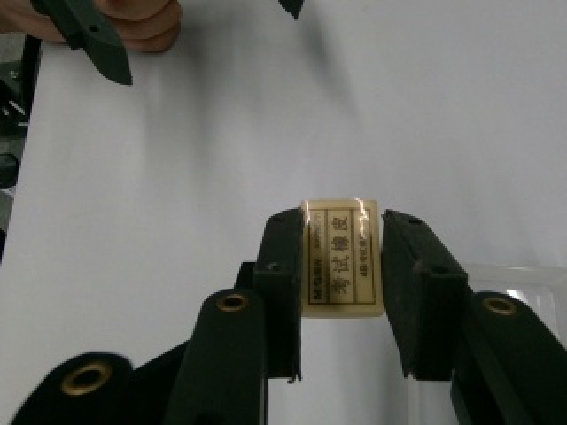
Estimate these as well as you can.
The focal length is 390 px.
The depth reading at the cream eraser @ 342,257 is 0.087 metres.
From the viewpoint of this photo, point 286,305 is 0.069 metres away.
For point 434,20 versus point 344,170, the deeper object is point 434,20.
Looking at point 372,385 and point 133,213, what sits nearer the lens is point 372,385.
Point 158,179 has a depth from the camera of 0.231 metres.
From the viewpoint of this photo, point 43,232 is 0.225 metres away.
